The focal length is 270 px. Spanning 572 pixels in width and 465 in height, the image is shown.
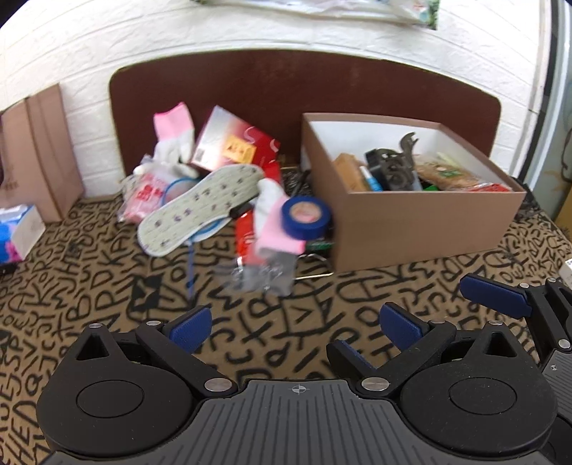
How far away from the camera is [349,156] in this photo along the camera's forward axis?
0.348m

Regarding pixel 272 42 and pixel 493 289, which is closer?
pixel 493 289

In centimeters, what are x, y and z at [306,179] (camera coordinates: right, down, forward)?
(1.5, -9.8, 40.4)

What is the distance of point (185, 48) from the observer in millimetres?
336

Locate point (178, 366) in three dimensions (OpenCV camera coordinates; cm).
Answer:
(-3.4, 3.6, 6.6)

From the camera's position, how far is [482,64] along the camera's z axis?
41.5cm

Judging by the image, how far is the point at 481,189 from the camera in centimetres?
30.8

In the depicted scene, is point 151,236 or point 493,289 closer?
point 493,289

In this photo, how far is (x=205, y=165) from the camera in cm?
35.6

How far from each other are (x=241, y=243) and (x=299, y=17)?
39.6cm

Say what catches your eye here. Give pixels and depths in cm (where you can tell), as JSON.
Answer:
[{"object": "backboard", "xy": [286, 93], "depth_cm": 40.7}, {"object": "sock", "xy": [277, 229], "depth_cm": 31.0}, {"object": "wall", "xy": [89, 47]}, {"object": "carton", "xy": [232, 142], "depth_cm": 38.2}, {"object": "tape roll", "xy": [306, 216], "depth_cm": 30.0}, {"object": "tablecloth", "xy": [107, 286], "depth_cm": 27.5}]

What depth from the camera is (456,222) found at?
0.294 m

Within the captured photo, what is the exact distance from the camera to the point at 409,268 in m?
0.329

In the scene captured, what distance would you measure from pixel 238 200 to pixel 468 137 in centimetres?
53.3

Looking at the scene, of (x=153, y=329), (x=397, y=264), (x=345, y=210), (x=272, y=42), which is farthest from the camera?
(x=272, y=42)

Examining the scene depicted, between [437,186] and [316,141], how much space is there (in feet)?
0.623

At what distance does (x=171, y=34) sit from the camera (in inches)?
12.29

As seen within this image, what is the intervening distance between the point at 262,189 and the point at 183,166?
139mm
